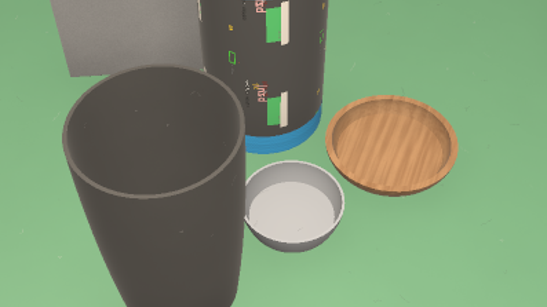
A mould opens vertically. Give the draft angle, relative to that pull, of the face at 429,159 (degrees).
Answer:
about 90°
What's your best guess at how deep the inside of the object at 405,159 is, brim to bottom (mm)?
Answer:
about 9 mm
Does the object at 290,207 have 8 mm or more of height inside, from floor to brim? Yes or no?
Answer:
yes
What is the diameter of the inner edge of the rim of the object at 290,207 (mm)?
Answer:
about 53 mm
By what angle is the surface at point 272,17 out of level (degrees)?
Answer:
about 90°
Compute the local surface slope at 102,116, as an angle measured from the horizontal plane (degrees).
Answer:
about 89°
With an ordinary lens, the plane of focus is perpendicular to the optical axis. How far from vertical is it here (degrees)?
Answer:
about 49°
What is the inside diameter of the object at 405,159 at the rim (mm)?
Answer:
about 67 mm
